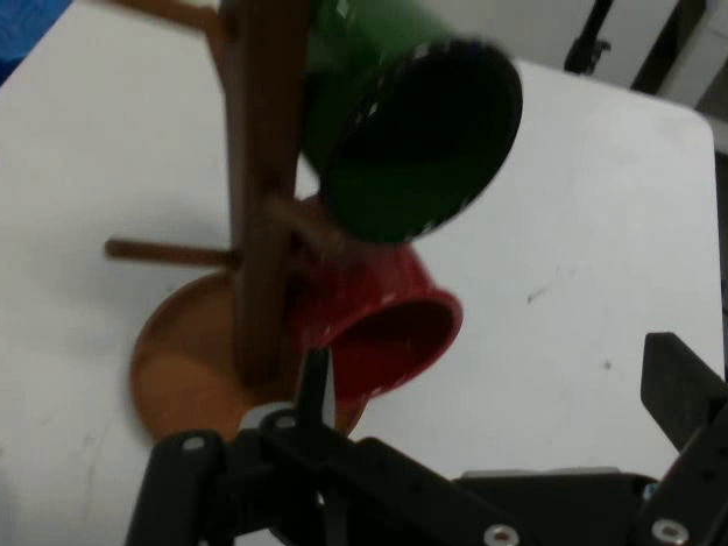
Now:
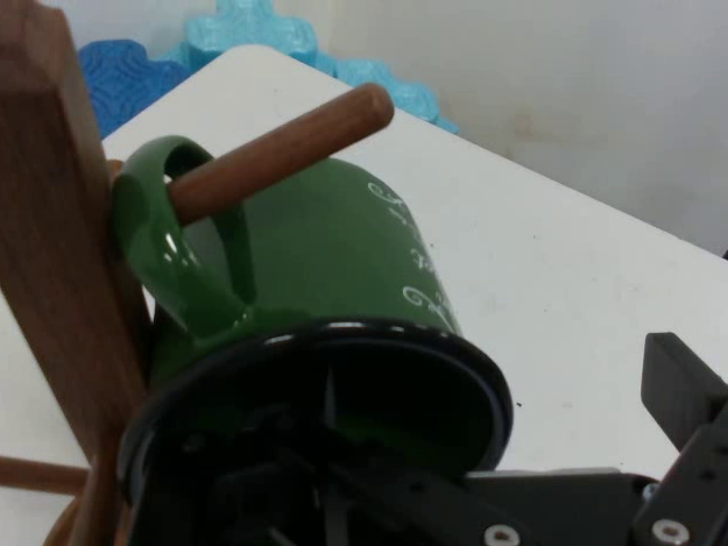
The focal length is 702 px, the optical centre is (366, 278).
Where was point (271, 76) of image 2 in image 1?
out of view
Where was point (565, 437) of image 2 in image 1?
[485, 222]
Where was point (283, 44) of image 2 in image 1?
out of view
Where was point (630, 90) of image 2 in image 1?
out of view
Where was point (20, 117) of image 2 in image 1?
out of view
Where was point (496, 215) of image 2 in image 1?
hidden
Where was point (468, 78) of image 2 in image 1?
out of view
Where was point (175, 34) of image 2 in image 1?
out of view
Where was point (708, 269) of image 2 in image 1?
[555, 86]
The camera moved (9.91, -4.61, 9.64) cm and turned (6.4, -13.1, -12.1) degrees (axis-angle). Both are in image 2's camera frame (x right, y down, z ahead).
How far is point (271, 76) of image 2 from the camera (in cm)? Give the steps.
In image 1: out of view, so can't triangulate
Depth ≈ 61.0 cm
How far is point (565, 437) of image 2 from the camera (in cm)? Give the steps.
In image 1: (485, 222)
Lens distortion: small
With the camera's turn undone = (485, 222) rotated by (-6.4, 13.1, 12.1) degrees = (660, 345)
Disparity in x = 660 − 565 = 95 px
Pixels from centre = 660 − 366 = 294 px
Depth = (focal length × move right − pixels from centre × move ahead) ÷ disparity = (702 × 9.91 − 294 × 9.64) ÷ 95 = (6956.82 − 2834.16) ÷ 95 = 4122.66 ÷ 95 = 43.4 cm
